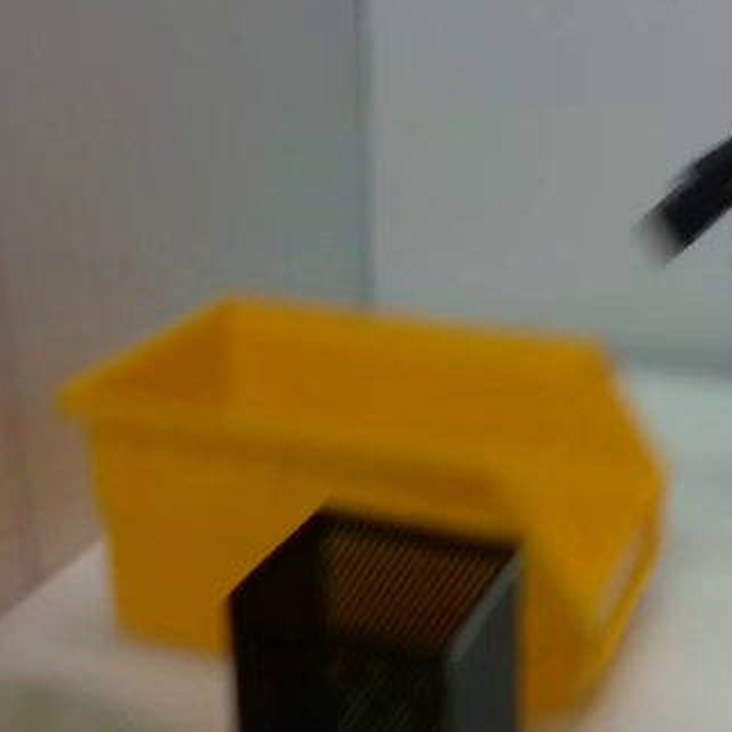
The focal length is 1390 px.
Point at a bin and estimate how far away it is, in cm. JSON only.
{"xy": [366, 475], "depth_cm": 50.7}
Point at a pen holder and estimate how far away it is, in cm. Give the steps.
Location: (377, 726)
Opposite edges: (234, 705), (517, 708)
Apparent size = sqrt((517 - 234)^2 + (708 - 705)^2) = 283 px
Actual size ≈ 9.0 cm
Depth = focal length * actual size / apparent size = 1390 * 9.0 / 283 = 44.2 cm
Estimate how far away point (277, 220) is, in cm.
81.9
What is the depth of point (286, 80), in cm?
80.6
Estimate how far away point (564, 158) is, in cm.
91.0
